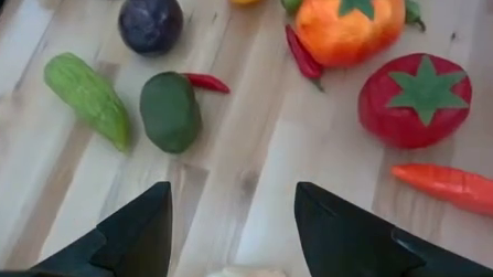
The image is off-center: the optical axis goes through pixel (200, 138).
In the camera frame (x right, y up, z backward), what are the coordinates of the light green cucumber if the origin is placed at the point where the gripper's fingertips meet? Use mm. (-115, 56, -220)
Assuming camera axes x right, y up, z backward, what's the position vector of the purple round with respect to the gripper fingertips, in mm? (-58, 130, -227)
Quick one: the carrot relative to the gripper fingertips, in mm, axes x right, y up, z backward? (172, -18, -121)
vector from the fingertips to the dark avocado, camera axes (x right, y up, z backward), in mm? (-36, 43, -190)
